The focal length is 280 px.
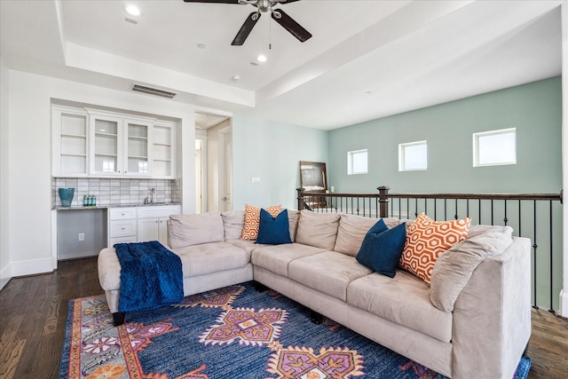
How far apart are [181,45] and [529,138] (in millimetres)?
5116

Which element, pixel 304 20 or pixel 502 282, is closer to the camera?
pixel 502 282

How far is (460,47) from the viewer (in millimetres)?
2963

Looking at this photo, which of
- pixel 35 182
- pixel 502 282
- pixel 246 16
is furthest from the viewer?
pixel 35 182

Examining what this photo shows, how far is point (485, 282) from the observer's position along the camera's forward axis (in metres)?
1.41

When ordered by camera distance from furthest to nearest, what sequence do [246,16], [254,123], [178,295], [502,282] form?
1. [254,123]
2. [246,16]
3. [178,295]
4. [502,282]

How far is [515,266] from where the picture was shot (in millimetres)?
1541

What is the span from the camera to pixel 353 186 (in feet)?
21.9

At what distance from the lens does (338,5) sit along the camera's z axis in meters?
2.71

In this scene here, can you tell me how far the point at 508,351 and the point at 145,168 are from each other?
5226mm

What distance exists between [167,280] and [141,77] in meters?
2.96

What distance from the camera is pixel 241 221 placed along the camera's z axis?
3637 millimetres

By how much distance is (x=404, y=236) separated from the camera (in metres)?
2.11

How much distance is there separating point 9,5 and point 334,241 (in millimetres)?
3639

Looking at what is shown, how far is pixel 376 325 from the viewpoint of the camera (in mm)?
1791

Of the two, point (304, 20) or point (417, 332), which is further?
point (304, 20)

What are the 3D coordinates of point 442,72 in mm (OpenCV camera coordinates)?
(2132, -1576, 3711)

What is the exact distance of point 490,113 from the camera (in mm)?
4535

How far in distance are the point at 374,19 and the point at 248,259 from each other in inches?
114

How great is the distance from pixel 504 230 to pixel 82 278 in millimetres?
4510

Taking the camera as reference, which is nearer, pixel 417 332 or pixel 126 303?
pixel 417 332

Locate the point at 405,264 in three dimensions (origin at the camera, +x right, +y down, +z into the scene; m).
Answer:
(0.92, 0.57, 2.10)

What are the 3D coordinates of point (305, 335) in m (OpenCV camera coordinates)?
(0.16, 1.10, 2.08)
